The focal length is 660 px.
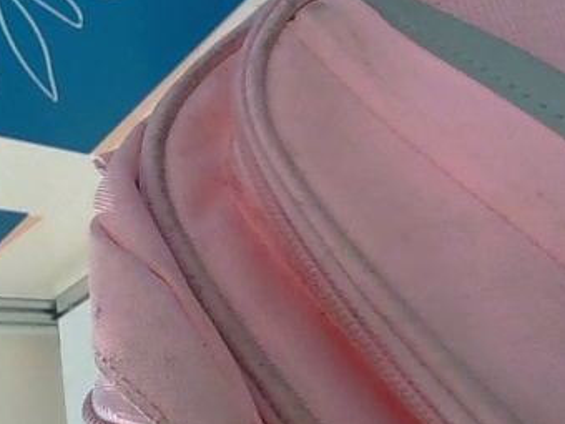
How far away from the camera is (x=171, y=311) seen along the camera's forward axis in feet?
0.339

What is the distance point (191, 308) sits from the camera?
4.20 inches

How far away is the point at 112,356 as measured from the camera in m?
0.096

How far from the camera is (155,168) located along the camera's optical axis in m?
0.128

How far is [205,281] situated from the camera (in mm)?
115

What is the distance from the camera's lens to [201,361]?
0.098m

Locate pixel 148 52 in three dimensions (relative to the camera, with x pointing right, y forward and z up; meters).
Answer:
(-0.091, 0.444, 0.108)

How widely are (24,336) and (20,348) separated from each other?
0.017 m

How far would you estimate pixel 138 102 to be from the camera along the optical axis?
0.494 m

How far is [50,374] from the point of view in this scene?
0.867 metres

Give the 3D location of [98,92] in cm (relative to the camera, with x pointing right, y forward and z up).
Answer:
(-13.5, 47.3, 8.7)

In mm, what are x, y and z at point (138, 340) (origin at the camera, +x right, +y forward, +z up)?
(-22, 97, -20)

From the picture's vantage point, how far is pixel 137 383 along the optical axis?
9.1 centimetres
